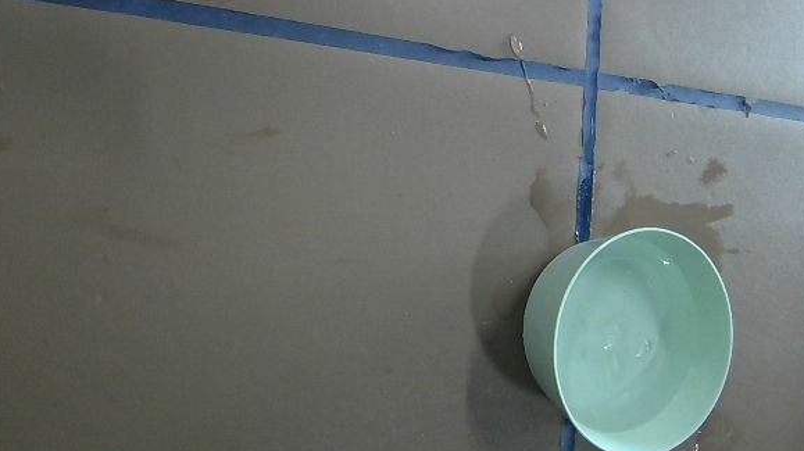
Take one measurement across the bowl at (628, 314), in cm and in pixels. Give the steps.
Physical span ~ 11.7 cm
Edges: (532, 371), (731, 320)
Apparent span = sqrt((731 - 532)**2 + (371 - 320)**2) = 205 px
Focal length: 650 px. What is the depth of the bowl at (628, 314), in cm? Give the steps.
Depth = focal length * physical span / apparent span = 650 * 11.7 / 205 = 37.1 cm
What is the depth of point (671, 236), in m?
0.346
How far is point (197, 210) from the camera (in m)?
0.303
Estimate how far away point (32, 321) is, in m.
0.278
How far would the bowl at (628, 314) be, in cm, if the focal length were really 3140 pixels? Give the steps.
Depth = focal length * physical span / apparent span = 3140 * 11.7 / 205 = 179.2 cm
